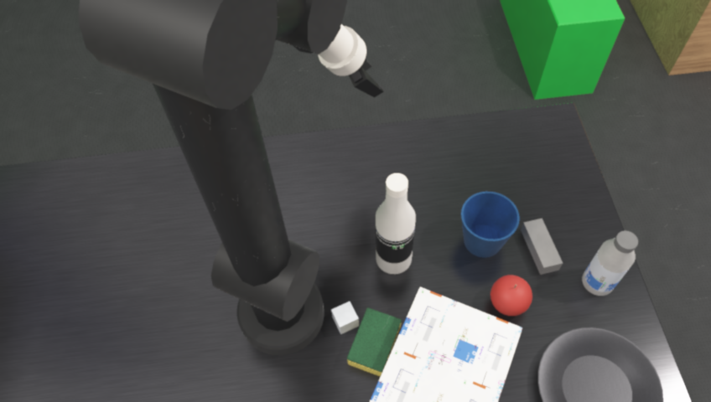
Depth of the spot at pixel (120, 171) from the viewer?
about 1171 mm

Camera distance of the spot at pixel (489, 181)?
about 1133 mm

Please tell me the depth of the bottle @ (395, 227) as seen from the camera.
about 917 mm

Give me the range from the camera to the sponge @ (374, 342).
about 952 mm

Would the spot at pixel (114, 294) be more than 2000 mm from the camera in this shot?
no

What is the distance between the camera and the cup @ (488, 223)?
about 1075 mm

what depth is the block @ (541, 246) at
about 1031 mm

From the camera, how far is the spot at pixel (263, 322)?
about 939 mm

